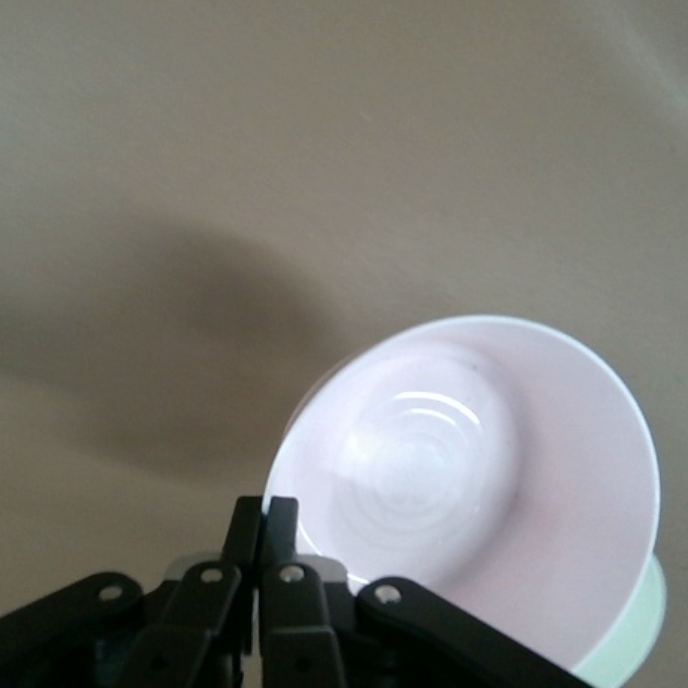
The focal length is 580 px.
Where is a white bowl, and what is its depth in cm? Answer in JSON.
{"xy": [471, 459], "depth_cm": 20.4}
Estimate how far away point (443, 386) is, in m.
0.198
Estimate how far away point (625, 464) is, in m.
0.168
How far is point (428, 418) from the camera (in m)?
0.201
